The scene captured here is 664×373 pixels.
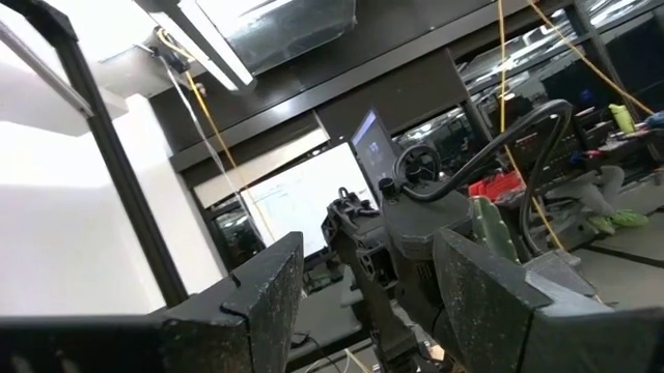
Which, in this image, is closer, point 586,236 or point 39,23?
point 39,23

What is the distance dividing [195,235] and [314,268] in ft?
4.499

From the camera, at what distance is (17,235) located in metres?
2.272

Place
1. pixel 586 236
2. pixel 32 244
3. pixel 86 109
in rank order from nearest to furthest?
1. pixel 86 109
2. pixel 32 244
3. pixel 586 236

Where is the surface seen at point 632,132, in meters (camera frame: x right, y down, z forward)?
(2.133, -0.398, 2.412)

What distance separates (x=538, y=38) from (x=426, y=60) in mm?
1362

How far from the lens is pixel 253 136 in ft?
12.168

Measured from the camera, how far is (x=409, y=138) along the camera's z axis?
3561 millimetres

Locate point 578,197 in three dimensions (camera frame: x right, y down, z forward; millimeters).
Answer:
(2140, 95, 2968)

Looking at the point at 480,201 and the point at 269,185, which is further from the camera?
the point at 269,185

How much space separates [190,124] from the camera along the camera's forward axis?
3866 mm

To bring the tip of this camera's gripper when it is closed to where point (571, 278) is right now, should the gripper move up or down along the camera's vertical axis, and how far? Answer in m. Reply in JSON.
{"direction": "down", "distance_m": 0.040}

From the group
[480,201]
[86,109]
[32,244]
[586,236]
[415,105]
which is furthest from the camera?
[415,105]

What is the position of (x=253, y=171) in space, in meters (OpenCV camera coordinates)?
(-0.950, -0.172, 3.756)

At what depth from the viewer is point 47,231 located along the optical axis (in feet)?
7.959

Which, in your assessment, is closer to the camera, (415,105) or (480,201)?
(480,201)

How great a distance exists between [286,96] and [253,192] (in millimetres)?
1113

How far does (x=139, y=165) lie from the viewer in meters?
3.580

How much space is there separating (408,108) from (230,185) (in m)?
2.140

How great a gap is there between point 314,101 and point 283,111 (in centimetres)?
35.9

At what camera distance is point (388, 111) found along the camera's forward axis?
11.725 feet

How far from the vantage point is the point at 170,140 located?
3.890 meters

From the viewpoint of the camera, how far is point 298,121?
145.62 inches

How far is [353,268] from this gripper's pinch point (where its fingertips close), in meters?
0.521

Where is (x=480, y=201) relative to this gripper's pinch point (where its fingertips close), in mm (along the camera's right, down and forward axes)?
(210, 4, 410)

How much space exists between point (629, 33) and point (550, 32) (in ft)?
2.714

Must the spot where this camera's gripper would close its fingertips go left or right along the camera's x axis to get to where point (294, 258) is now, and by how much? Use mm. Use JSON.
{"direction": "left", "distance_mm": 22}
